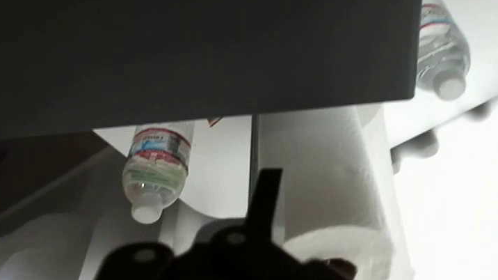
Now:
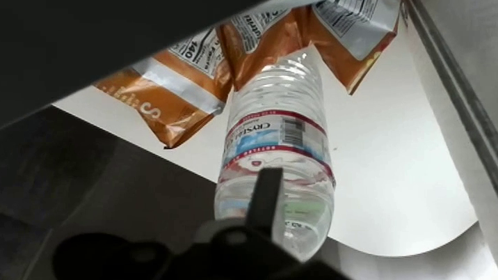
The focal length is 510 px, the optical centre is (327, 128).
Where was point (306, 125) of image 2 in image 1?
[181, 142]
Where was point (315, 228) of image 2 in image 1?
[174, 191]
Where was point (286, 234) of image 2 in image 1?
[158, 195]
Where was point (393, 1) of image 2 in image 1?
hidden
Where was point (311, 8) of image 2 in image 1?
hidden
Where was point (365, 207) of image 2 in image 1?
[203, 183]
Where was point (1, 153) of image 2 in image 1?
out of view
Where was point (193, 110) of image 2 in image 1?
hidden
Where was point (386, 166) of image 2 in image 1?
[222, 163]
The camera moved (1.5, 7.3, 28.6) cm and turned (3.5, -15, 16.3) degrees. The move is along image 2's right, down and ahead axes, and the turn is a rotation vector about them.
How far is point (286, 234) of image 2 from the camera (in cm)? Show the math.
Match in image 1: (158, 195)
Lens distortion: small
With the camera's turn undone = (158, 195) rotated by (-3.5, 15, -16.3) degrees = (323, 248)
Parallax in x = 323 - 286 = 37 px
Pixels from centre = 323 - 327 = -4 px
Depth = (focal length * move right - pixels from centre * move ahead) / parallax = (510 * 1.5 - (-4) * 28.6) / 37 = (765 - (-114.4)) / 37 = 879.4 / 37 = 23.8 cm
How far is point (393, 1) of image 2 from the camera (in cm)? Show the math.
Match in image 1: hidden, so can't triangulate
Estimated depth: about 30.5 cm
